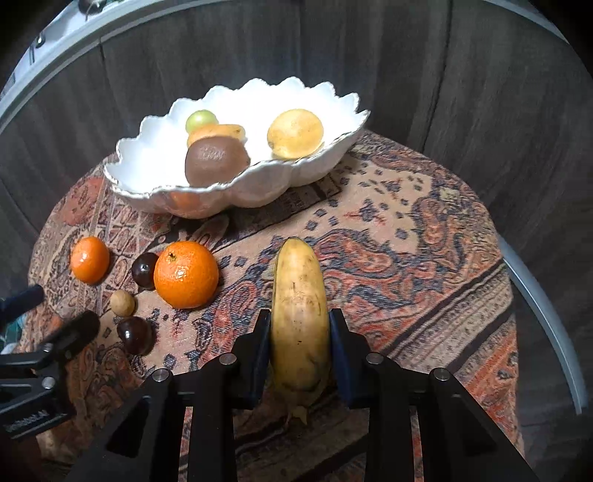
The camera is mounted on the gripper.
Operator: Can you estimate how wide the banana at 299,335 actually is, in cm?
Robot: 3 centimeters
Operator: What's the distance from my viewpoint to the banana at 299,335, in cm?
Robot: 10 centimeters
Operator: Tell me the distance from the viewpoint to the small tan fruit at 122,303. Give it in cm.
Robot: 13 centimeters
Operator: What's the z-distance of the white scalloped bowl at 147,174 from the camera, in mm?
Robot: 209 millimeters
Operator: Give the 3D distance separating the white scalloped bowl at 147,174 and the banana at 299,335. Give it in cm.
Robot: 24 centimeters
